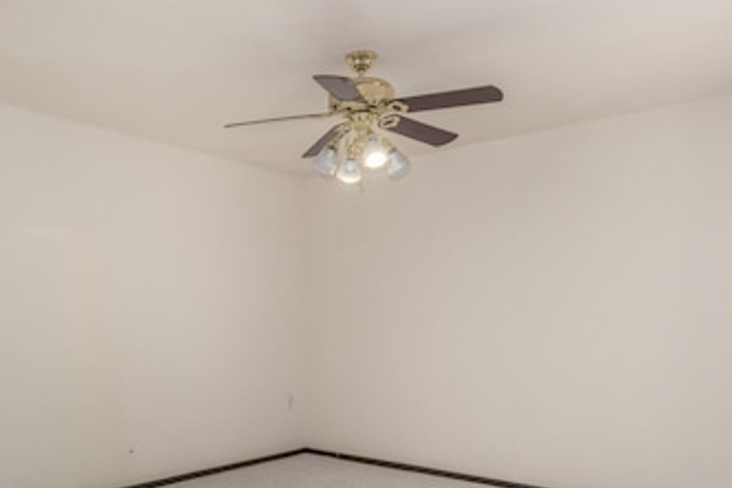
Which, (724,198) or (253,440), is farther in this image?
(253,440)

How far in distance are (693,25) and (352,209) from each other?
3.04m

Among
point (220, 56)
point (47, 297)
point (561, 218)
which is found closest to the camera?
point (220, 56)

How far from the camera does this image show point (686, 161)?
4.63m

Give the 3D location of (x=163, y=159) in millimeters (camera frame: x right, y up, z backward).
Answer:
(-1445, 597, -5135)

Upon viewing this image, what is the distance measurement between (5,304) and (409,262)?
9.68 feet

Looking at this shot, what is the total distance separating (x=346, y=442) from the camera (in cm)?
595

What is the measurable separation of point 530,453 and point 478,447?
0.39 meters

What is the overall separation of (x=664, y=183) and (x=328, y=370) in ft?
9.45

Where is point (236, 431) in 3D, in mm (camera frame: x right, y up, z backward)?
(-1015, -1470, -5507)

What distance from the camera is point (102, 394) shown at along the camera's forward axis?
451cm

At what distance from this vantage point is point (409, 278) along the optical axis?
224 inches

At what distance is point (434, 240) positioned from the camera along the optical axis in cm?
558

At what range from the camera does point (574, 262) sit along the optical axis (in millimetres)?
4964

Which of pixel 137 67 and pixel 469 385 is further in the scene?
pixel 469 385

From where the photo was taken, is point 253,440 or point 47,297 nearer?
point 47,297

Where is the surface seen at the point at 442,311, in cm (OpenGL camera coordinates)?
(55, -51, -549)

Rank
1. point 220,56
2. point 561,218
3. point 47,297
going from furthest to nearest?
point 561,218, point 47,297, point 220,56

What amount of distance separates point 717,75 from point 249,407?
12.4 ft

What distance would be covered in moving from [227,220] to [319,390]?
5.50ft

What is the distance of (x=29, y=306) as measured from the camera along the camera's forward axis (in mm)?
4155

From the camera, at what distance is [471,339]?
5335 mm

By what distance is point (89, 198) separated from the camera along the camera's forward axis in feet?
15.1
